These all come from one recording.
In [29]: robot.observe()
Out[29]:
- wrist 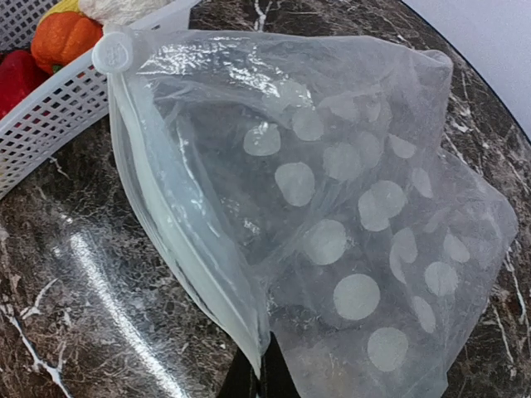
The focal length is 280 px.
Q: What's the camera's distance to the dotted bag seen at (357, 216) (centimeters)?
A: It's about 21.3 cm away.
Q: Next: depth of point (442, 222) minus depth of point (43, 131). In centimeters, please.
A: 3.4 cm, approximately.
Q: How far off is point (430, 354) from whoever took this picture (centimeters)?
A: Approximately 18.7 cm.
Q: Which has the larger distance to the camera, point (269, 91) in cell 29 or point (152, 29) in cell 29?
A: That's point (269, 91) in cell 29.
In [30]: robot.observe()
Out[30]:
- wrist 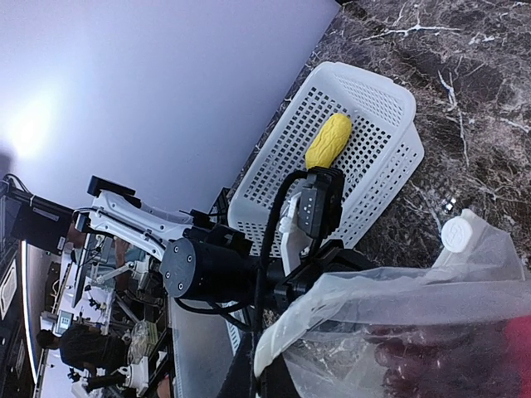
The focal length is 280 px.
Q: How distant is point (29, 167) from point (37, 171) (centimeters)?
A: The distance is about 3.0 cm.
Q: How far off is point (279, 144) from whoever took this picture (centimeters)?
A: The camera is 51.0 cm from point (279, 144).
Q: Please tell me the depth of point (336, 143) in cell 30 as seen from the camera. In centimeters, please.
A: That's 44.8 cm.
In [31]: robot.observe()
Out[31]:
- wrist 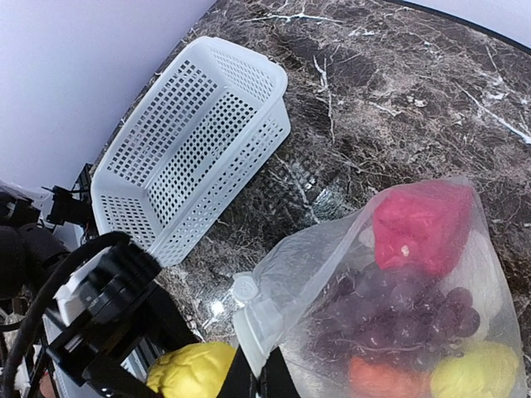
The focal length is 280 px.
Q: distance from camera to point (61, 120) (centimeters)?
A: Looks like 64.1 cm.
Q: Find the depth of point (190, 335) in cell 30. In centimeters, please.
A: Looks like 78.7 cm.
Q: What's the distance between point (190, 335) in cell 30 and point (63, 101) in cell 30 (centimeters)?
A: My estimate is 79.0 cm.
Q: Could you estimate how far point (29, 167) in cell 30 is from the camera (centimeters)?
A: Close to 70.9 cm.
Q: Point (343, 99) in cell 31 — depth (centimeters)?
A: Depth: 36.4 cm.
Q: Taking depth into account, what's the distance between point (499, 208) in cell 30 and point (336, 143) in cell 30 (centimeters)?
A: I get 27.5 cm.
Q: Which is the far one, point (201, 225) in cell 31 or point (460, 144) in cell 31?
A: Farther: point (201, 225) in cell 31
